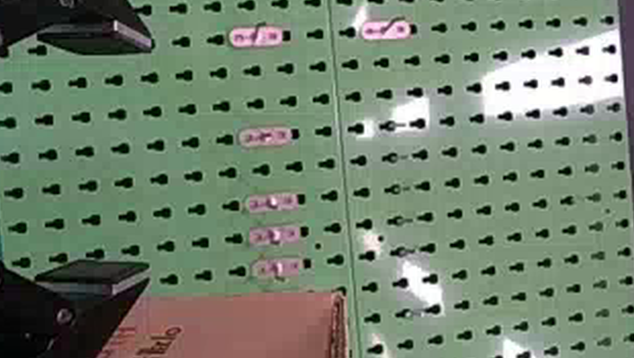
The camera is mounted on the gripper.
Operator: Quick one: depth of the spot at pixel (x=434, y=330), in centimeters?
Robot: 70.1cm.
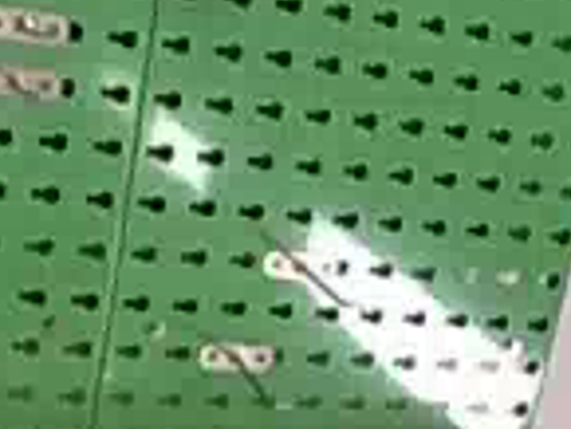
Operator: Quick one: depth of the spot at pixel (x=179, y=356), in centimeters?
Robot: 84.2cm.
